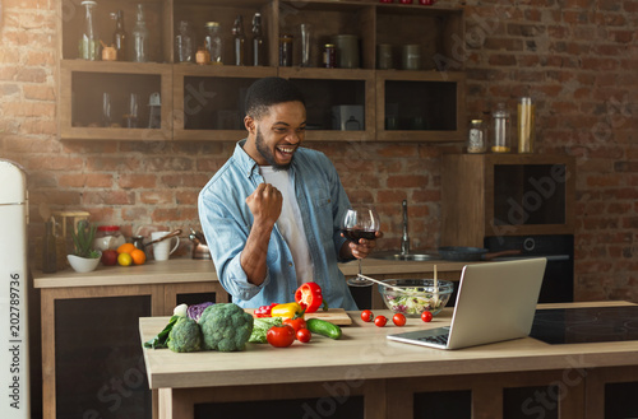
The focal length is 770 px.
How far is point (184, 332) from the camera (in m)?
1.953
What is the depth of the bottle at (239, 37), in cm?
423.0
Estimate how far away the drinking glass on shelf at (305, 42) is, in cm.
436.7
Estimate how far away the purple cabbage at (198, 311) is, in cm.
227.1
